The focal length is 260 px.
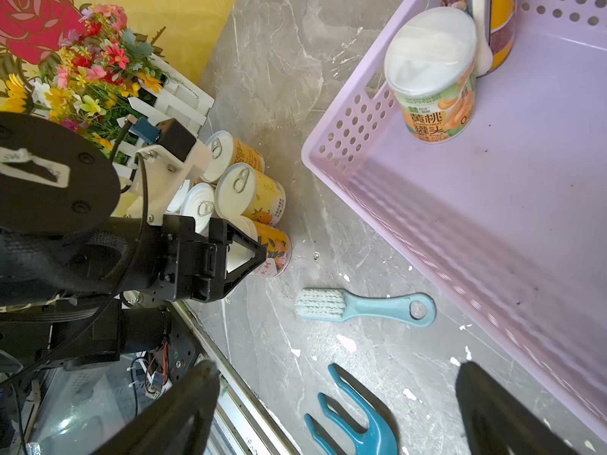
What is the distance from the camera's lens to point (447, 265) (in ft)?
0.79

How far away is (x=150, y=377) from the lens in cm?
44.8

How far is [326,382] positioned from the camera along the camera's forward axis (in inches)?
11.39

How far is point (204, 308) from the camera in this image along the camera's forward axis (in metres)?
0.43

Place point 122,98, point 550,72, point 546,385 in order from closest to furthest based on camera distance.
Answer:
1. point 546,385
2. point 550,72
3. point 122,98

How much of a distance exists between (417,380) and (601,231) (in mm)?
195

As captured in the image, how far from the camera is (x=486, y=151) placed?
241 millimetres

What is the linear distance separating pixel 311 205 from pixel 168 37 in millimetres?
510

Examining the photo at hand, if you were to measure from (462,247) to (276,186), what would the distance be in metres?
0.25

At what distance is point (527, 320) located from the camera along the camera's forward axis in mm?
197

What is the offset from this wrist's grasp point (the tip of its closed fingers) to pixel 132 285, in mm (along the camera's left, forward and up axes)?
(143, 121, 9)

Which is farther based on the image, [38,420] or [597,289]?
[38,420]

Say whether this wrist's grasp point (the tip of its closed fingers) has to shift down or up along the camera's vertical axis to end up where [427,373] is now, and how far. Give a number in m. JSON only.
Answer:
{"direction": "down", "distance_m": 0.080}

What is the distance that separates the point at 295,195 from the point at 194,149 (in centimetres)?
15.0

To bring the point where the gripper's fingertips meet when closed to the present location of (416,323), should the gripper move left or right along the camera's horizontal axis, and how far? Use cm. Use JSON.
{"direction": "right", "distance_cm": 10.2}

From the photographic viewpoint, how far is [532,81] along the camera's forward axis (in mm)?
230

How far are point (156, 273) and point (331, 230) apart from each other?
0.19 metres

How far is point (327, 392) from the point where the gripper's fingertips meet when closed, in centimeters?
22.8

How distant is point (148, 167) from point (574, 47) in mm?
409

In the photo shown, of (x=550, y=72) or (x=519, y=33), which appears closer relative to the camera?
(x=550, y=72)

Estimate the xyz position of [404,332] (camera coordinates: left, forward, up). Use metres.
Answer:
(-0.104, 0.252, -0.100)

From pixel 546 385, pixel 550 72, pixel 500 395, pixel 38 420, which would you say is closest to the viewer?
pixel 500 395

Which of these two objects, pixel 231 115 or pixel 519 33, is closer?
pixel 519 33

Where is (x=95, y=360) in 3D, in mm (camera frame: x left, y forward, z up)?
(264, 359, -159)

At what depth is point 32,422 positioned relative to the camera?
629mm

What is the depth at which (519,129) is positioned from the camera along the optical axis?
0.748 ft

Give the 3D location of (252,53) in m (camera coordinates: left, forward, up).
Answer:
(0.096, 0.510, 0.314)
